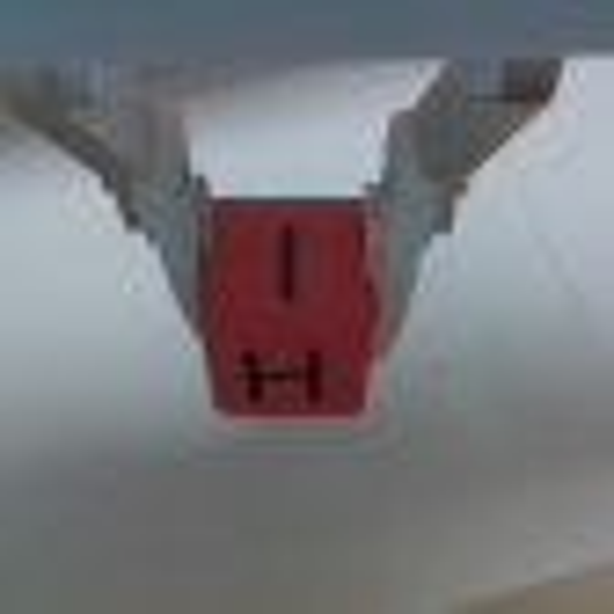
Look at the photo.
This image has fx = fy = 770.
- Between the spot at pixel [91, 420] and the spot at pixel [325, 339], what's closest to the camera? Answer in JSON.
- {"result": "spot at pixel [325, 339]"}
- Which has more distance from the camera: the spot at pixel [588, 471] or the spot at pixel [296, 354]? Answer in JSON.
- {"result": "spot at pixel [588, 471]"}
- How far away from the viewer does the spot at pixel [391, 98] sit, in mm? Answer in JSON.
- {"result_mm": 285}
- distance from camera to the spot at pixel [157, 405], in mm? Answer in JSON.
- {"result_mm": 234}
